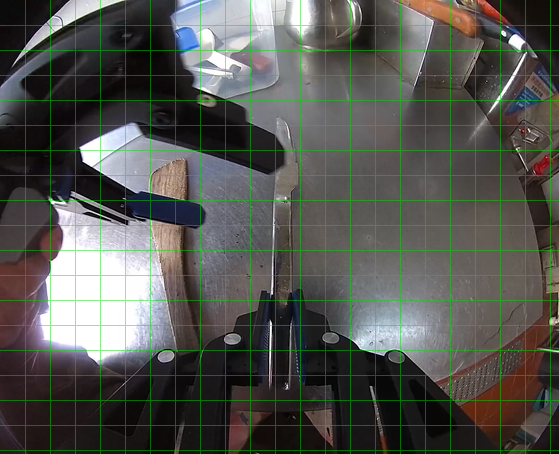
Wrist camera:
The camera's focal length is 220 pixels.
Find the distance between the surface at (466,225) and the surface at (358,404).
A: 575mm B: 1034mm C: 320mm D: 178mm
D
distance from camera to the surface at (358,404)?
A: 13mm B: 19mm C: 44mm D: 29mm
C
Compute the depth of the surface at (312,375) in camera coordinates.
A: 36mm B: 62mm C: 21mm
B
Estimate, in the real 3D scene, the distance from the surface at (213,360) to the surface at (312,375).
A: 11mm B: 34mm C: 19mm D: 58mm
B
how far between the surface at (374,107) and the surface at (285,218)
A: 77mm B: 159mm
B
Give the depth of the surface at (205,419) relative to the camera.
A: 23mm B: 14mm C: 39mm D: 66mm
C
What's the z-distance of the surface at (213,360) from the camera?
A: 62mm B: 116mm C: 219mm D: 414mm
A
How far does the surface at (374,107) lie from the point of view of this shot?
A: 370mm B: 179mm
B
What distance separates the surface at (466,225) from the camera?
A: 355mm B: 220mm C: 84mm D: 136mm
D
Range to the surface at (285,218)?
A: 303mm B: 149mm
B
